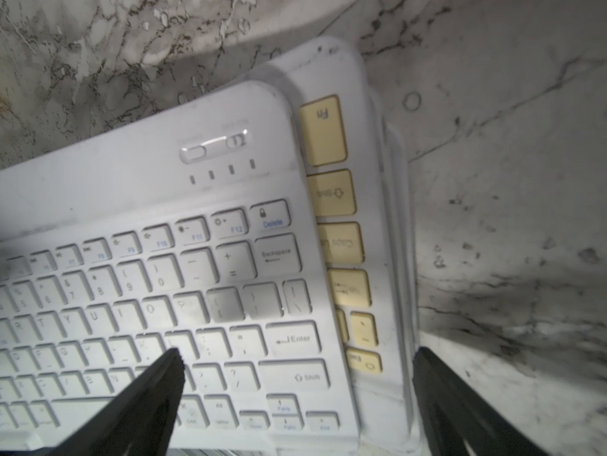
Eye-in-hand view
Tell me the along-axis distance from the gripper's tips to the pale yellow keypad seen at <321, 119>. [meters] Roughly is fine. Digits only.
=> 0.02
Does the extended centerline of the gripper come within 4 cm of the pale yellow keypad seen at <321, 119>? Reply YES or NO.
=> NO.
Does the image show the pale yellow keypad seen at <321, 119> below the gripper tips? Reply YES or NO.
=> NO.
